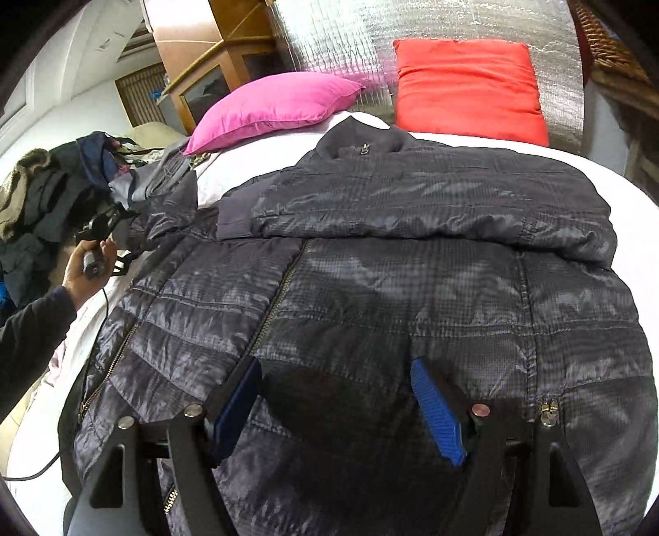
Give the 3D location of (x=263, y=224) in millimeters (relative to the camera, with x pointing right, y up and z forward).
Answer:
(-64, 58, 223)

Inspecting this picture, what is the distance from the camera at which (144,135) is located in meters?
0.607

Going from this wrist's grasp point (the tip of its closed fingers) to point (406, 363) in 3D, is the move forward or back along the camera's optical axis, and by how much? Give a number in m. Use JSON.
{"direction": "back", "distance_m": 0.023}

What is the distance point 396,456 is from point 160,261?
0.307m

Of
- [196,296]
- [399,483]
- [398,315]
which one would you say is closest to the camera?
[399,483]

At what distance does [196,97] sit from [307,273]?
98.1cm

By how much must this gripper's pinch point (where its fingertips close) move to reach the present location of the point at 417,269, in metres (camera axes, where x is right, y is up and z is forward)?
(0.046, 0.047, 0.009)

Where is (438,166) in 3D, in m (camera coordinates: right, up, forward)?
(0.096, 0.111, 0.200)

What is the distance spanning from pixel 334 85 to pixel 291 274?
546 mm

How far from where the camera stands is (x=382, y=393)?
0.324 feet

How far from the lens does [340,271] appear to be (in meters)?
0.158

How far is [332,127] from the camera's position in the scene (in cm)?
36.8

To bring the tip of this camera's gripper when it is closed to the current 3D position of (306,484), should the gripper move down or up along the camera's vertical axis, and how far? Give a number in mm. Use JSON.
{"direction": "down", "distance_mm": 39}

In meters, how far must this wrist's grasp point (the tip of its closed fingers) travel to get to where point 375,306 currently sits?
0.034

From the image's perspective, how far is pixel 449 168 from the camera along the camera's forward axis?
192 mm

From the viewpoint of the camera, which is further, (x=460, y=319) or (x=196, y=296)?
(x=196, y=296)

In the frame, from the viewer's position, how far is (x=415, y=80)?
447 millimetres

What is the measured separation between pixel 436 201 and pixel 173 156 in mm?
675

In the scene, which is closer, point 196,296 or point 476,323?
point 476,323

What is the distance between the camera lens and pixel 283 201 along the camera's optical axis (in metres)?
0.214

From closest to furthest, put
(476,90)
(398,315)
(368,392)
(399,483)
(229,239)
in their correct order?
(399,483) < (368,392) < (398,315) < (229,239) < (476,90)

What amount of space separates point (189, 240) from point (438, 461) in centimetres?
32.1

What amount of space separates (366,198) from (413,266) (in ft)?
0.239

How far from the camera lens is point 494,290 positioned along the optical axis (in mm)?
115

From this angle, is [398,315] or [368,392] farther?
[398,315]

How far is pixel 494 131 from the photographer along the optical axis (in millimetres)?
384

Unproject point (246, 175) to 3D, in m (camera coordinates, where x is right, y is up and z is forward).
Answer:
(-0.180, 0.233, 0.470)
